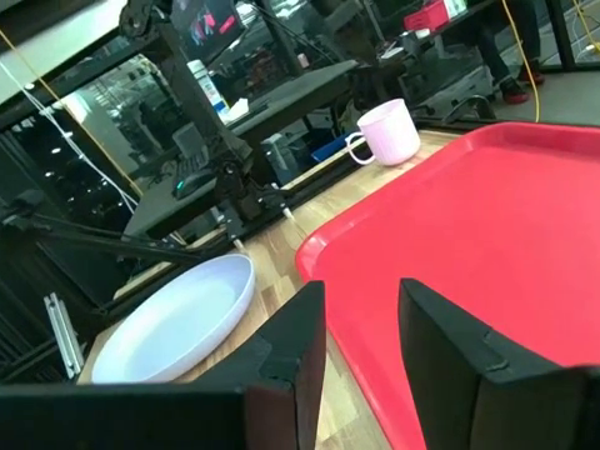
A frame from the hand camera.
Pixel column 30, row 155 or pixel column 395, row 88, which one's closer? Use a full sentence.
For pixel column 395, row 88 versus pixel column 30, row 155, closer to the camera is pixel column 395, row 88.

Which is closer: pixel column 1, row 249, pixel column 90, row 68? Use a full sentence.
Between pixel column 1, row 249 and pixel column 90, row 68, the one that comes first in depth is pixel column 1, row 249.

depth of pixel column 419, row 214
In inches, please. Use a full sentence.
The camera sees pixel column 419, row 214 at a depth of 20.1 inches.

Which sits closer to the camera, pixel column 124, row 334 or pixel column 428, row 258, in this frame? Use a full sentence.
Of the two, pixel column 124, row 334 and pixel column 428, row 258, the one nearest the camera is pixel column 428, row 258.

